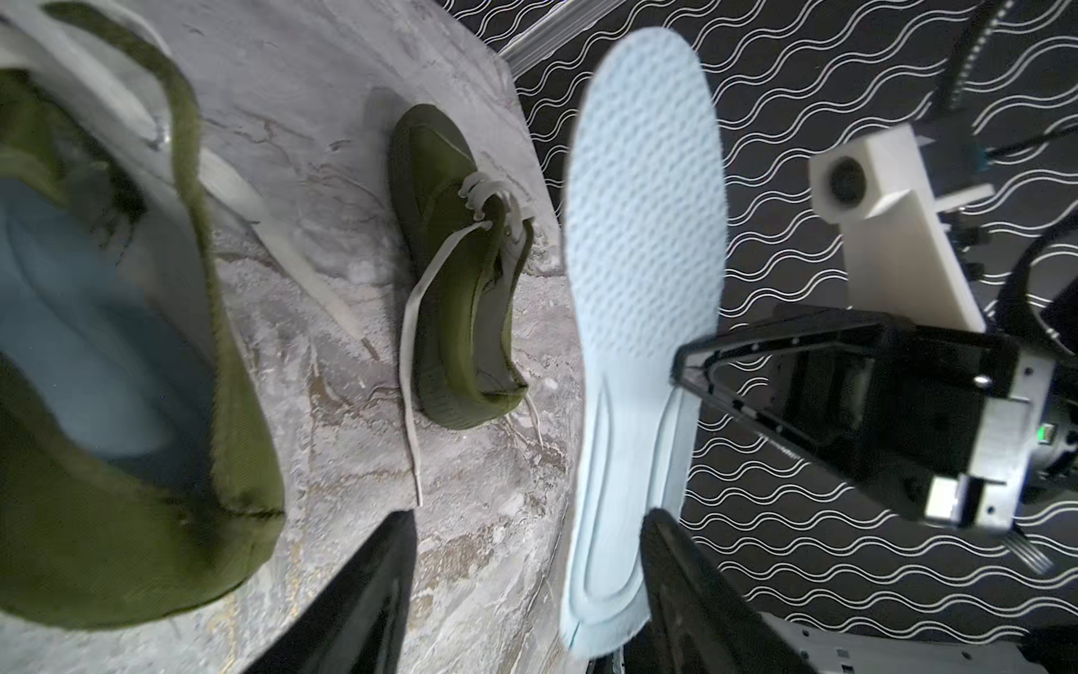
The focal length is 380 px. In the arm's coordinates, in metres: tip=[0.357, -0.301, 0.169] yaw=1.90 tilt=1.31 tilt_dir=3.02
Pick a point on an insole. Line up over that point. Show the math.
Insole: pixel (121, 382)
Going straight down, the gripper lands at: (224, 557)
Gap right in the picture: about -0.062 m
Gap up in the picture: about 0.048 m
Picture right, in the arm's axes = (cos(yaw), sin(yaw)) = (cos(1.90), sin(1.90)) = (-0.323, 0.946)
Picture up, in the arm's axes = (-sin(yaw), cos(yaw)) = (-0.946, -0.323)
Move = gap right * picture right + gap up * picture up = -0.062 * (-0.323, 0.946) + 0.048 * (-0.946, -0.323) = (-0.025, -0.074) m
Target = tip + move = (0.357, -0.301) + (-0.025, -0.074) = (0.332, -0.375) m
Distance to move = sqrt((-0.025)^2 + (-0.074)^2) = 0.078 m
Lined up already (within 0.02 m)? 0.078 >= 0.02, so no
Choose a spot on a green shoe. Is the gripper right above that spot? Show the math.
Green shoe: pixel (469, 254)
Going straight down, the gripper lands at: (224, 557)
Gap right in the picture: about 0.057 m
Gap up in the picture: about 0.175 m
Picture right, in the arm's axes = (cos(yaw), sin(yaw)) = (cos(1.90), sin(1.90)) = (-0.323, 0.946)
Picture up, in the arm's axes = (-sin(yaw), cos(yaw)) = (-0.946, -0.323)
Move = gap right * picture right + gap up * picture up = 0.057 * (-0.323, 0.946) + 0.175 * (-0.946, -0.323) = (-0.184, -0.003) m
Target = tip + move = (0.357, -0.301) + (-0.184, -0.003) = (0.173, -0.304) m
Distance to move = sqrt((-0.184)^2 + (-0.003)^2) = 0.184 m
Lined up (within 0.02 m)? 0.184 >= 0.02, so no
